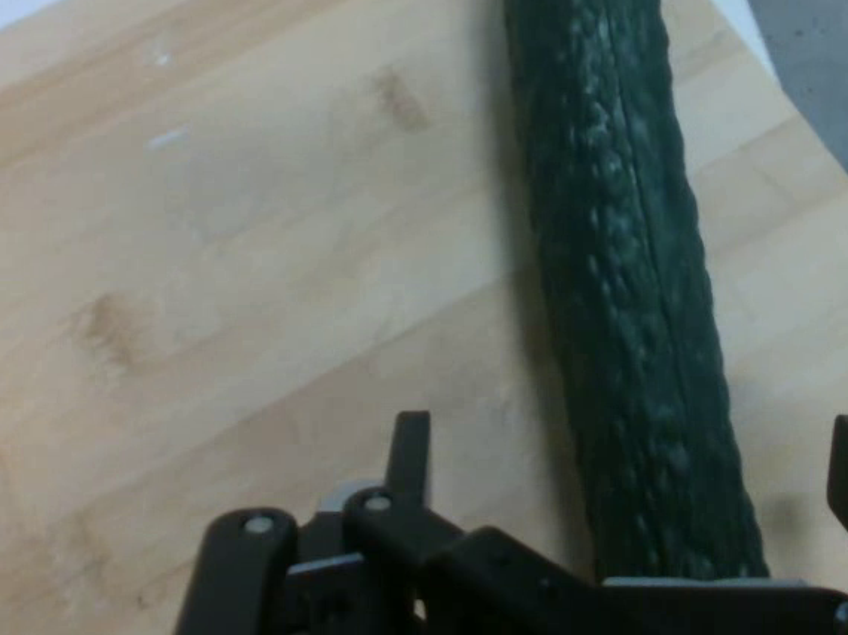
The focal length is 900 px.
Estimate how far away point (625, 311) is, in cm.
18.9
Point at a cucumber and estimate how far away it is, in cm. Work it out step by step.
Position in the image: (619, 249)
Edges: (539, 265), (699, 237)
Size in pixels = √((699 - 539)² + (265 - 237)²) = 162 px
True size ≈ 3.6 cm
Depth = focal length · true size / size in pixels = 900 · 3.6 / 162 = 20.0 cm
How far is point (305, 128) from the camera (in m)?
0.239
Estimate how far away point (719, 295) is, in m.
0.225
